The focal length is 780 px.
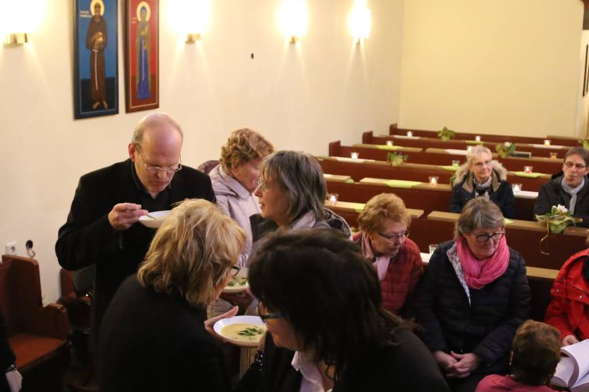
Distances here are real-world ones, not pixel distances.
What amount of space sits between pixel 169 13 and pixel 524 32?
24.6 ft

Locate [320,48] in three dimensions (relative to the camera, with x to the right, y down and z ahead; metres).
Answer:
(0.34, -1.94, 10.26)

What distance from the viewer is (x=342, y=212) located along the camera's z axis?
6.11 meters

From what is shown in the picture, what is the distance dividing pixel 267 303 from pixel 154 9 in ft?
17.9

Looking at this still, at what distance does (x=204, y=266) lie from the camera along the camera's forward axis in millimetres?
2087

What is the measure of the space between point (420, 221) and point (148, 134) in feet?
9.58

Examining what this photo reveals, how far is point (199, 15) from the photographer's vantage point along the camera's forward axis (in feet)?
24.3

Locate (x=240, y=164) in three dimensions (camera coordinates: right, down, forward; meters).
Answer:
(-0.30, -0.17, 4.28)

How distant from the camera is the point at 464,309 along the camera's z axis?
152 inches

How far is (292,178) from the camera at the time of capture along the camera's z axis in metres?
3.20

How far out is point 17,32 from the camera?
5.22 m

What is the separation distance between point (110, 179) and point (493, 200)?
3.80 m

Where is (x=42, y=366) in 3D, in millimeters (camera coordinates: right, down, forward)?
(-1517, 1028, 4607)

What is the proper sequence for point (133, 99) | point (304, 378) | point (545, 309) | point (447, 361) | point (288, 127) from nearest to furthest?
point (304, 378), point (447, 361), point (545, 309), point (133, 99), point (288, 127)

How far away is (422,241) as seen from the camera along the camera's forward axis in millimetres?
5756

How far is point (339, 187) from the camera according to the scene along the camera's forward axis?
7344mm

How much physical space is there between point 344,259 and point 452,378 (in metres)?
2.43

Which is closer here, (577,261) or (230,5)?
(577,261)

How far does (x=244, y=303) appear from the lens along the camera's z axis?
11.8 feet

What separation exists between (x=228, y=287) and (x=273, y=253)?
1844mm

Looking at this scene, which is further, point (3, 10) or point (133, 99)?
point (133, 99)

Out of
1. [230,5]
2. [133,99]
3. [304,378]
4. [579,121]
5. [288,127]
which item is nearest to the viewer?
[304,378]

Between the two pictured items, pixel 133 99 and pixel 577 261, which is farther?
pixel 133 99
